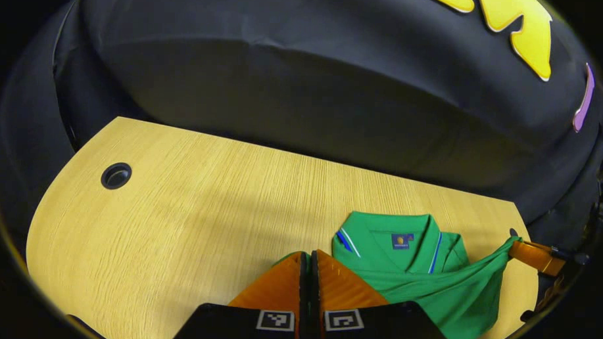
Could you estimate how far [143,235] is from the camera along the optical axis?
17.4 cm

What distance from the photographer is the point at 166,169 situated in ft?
0.82

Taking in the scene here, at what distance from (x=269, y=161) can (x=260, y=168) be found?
0.072 feet

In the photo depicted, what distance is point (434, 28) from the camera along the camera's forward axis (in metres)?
0.16

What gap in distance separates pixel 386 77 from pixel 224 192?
25.6cm

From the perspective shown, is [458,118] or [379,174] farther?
[379,174]

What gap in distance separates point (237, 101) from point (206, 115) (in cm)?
6.4

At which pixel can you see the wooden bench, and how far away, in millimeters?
[187,217], 209 millimeters

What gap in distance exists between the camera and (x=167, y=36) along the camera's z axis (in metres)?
0.19

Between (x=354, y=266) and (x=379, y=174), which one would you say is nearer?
(x=354, y=266)

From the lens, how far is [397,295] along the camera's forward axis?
0.18 meters

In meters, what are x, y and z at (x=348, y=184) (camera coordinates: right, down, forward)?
(0.069, 0.026, 0.303)

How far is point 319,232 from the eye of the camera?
0.23m

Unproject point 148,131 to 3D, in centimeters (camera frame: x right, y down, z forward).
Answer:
(-27.2, -7.5, 29.5)

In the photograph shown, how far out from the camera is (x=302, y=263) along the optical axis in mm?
124

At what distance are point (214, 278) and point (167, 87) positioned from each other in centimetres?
31.0

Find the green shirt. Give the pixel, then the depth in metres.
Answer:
[417, 270], 0.205 metres

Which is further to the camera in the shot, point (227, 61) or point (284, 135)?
point (284, 135)

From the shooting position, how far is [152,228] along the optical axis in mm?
185
